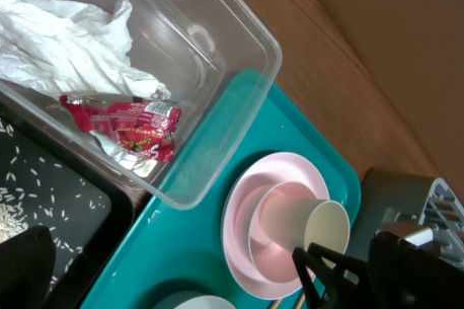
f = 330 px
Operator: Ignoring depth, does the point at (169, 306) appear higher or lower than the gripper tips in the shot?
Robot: lower
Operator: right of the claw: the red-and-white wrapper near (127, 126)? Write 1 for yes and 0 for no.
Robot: 0
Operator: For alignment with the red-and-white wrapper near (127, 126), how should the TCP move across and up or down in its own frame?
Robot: 7.8 cm left; 5.8 cm down
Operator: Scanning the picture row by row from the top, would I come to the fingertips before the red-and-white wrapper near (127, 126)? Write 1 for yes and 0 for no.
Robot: 0
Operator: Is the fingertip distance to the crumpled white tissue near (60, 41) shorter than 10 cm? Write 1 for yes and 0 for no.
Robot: 0
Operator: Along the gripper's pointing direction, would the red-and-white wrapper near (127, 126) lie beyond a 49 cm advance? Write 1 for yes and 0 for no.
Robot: 0
